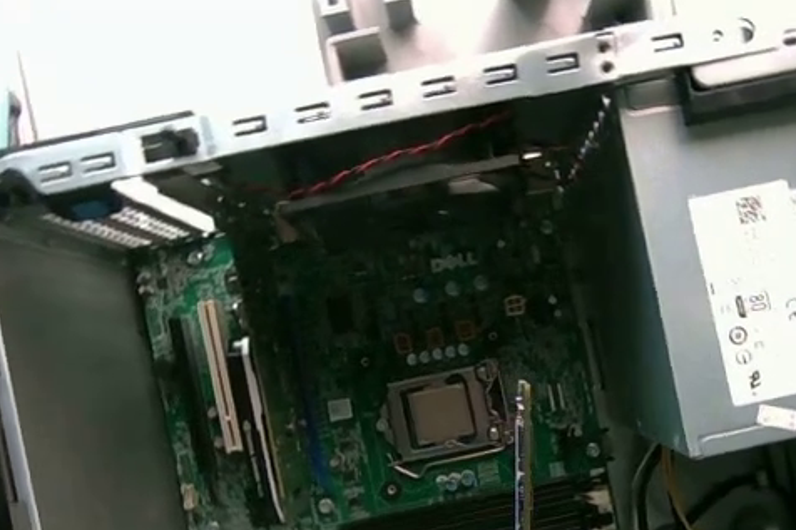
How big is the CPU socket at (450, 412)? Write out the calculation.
Actual size ≈ 6.6 cm
Endpoints: (389, 426), (502, 401)
Size in the image = √((502 − 389)² + (426 − 401)²) = 116 px
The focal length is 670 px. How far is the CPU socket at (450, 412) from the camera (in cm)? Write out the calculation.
Distance from the camera = focal length × actual size / size in the image = 670 × 6.6 / 116 = 38.1 cm
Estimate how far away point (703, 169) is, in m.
0.243
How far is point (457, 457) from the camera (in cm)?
37.9
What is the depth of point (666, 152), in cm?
24.2
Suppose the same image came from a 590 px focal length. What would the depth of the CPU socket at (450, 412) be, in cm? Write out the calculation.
Distance from the camera = focal length × actual size / size in the image = 590 × 6.6 / 116 = 33.6 cm
